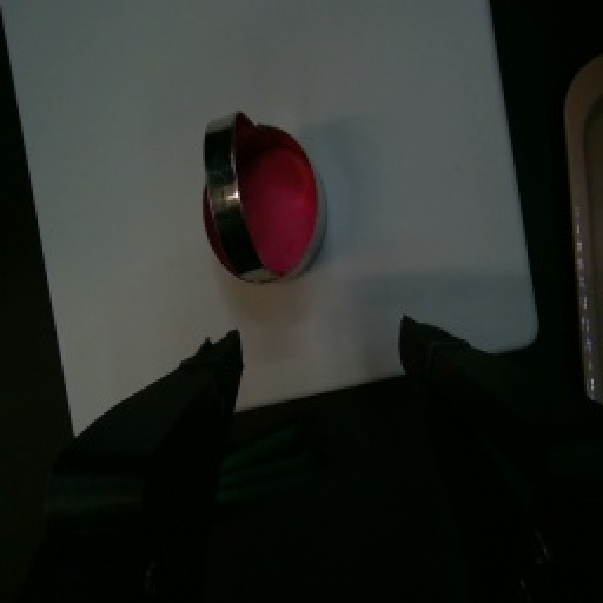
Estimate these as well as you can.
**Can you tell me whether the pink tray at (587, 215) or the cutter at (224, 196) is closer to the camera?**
cutter

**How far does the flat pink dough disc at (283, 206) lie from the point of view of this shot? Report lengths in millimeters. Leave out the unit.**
191

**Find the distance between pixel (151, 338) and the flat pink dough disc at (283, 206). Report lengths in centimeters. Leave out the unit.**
10.1

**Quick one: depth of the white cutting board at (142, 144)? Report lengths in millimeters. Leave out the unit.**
218

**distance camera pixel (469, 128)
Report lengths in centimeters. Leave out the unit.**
17.8

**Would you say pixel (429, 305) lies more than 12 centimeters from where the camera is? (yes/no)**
yes

